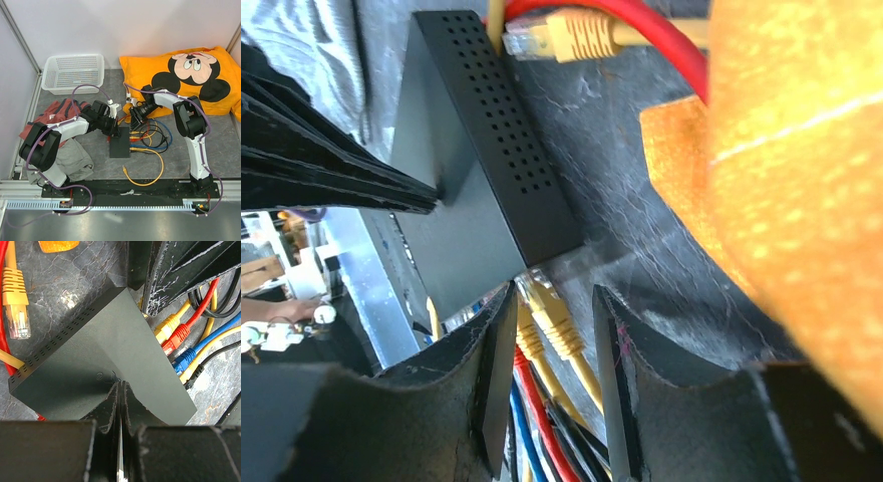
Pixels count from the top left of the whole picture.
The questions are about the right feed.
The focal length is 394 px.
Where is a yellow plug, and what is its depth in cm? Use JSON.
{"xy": [561, 323], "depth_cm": 15.1}
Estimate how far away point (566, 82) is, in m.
0.137
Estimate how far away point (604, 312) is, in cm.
11.5
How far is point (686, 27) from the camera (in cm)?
9.3
